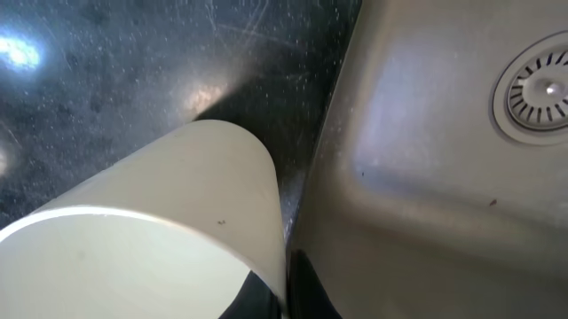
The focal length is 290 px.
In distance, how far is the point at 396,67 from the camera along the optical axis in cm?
28.2

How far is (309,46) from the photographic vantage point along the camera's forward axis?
118mm

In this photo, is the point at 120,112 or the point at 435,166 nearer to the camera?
the point at 120,112

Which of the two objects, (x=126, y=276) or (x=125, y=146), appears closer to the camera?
(x=126, y=276)

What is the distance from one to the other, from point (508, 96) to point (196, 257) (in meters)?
0.321

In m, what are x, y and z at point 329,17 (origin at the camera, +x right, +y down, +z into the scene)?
(0.018, -0.056, 0.112)

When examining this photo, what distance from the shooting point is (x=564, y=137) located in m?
0.289

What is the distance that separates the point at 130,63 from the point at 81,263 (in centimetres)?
9.1

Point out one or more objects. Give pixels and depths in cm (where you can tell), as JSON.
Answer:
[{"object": "desk", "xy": [134, 71], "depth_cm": 13.6}, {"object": "sink", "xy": [426, 178], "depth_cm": 32.9}, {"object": "cup", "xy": [178, 204]}]

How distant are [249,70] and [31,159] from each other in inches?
5.89

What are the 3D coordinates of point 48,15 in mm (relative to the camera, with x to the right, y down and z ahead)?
(-106, -67, 131)

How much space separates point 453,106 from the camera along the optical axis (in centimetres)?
29.1

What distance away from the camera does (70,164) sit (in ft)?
0.557

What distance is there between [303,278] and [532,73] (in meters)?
0.324

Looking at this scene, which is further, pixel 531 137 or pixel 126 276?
pixel 531 137

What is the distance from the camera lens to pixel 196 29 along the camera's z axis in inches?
4.84

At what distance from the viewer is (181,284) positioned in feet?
0.336

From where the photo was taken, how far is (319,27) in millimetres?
114
